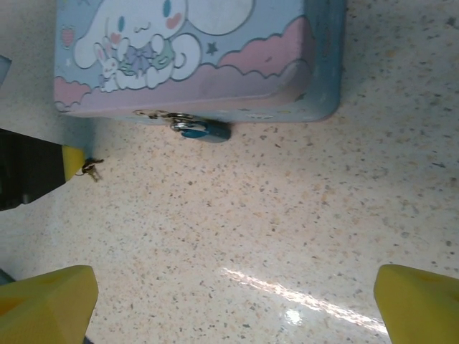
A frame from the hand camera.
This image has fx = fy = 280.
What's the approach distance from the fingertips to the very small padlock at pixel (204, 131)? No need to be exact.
Approximately 106 millimeters.
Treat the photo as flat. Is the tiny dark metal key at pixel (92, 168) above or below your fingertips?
The tiny dark metal key at pixel (92, 168) appears above the fingertips in the photo.
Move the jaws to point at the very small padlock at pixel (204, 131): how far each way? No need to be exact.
Correction is 18 millimeters left and 17 millimeters up.
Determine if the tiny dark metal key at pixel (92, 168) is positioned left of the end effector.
Yes.
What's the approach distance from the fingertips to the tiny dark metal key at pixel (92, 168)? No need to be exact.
Roughly 201 millimeters ahead of the tips.
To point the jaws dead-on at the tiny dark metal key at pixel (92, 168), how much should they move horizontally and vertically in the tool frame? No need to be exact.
Go 149 millimeters left and 53 millimeters down.
